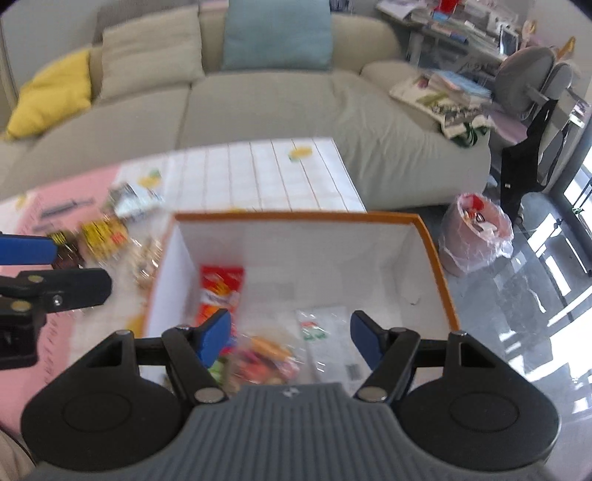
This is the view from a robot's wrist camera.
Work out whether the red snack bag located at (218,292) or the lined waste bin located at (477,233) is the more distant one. The lined waste bin.
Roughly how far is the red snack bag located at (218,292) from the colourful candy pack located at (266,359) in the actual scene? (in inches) About 5in.
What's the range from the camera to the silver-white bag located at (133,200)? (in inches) About 16in.
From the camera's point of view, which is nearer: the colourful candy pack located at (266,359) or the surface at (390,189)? The colourful candy pack located at (266,359).
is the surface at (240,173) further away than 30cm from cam Yep.
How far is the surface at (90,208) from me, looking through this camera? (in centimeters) About 46cm.
